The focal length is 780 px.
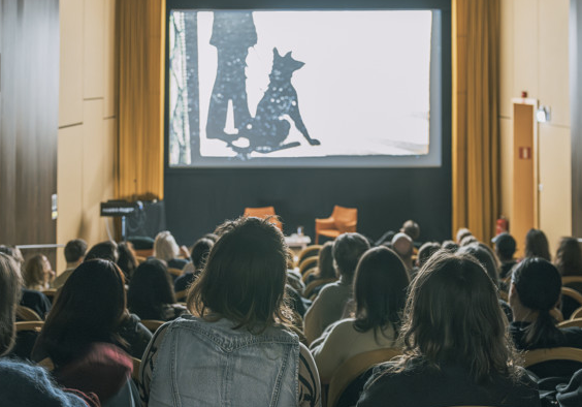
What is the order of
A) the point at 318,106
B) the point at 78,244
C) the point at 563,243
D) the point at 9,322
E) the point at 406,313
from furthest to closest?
the point at 318,106
the point at 78,244
the point at 563,243
the point at 406,313
the point at 9,322

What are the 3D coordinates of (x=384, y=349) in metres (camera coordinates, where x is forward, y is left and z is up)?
(2.52, -0.30, -0.47)

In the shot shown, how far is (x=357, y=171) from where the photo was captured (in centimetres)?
1385

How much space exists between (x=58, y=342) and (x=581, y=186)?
804 cm

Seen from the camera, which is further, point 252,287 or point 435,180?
point 435,180

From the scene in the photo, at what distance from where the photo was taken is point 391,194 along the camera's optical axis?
13846mm

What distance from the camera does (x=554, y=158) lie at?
10560mm

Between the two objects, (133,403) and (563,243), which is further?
(563,243)

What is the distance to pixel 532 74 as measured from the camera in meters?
11.5

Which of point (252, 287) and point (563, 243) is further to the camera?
point (563, 243)

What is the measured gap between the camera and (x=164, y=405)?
2.00 meters

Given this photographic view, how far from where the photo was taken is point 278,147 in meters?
13.7

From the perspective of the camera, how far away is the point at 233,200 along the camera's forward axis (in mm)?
13824

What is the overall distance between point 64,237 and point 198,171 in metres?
3.75

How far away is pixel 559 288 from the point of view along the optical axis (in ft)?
9.48

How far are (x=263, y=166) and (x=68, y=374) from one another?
11.5 m

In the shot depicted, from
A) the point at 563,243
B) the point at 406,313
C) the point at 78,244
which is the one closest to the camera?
the point at 406,313

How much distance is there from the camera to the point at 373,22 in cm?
1359

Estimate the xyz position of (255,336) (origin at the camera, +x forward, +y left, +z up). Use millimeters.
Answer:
(2014, 92, -342)

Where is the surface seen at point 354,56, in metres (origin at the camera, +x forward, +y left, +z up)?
(13.65, -1.12, 2.59)

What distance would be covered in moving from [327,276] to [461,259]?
3581 millimetres

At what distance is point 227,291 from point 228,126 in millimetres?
11776

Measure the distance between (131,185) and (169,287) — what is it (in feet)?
33.3
